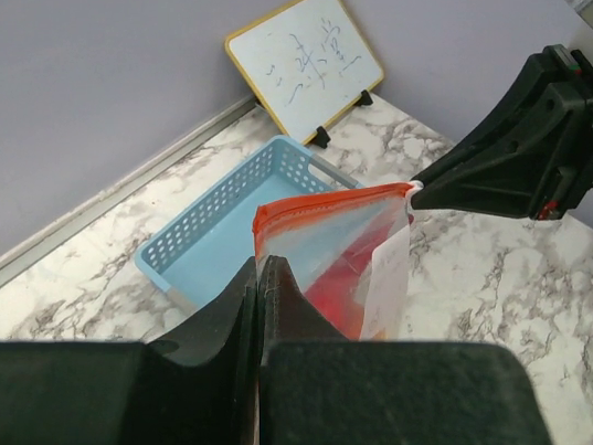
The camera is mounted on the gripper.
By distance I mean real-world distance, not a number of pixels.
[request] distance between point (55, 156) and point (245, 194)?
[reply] Approximately 26.7 cm
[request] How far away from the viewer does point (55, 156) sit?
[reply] Approximately 54.8 cm
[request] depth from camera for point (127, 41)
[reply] Approximately 53.0 cm
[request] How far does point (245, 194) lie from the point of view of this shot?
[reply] Approximately 67.2 cm
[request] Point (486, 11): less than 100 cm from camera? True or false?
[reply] True
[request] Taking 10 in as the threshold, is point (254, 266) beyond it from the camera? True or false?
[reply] False
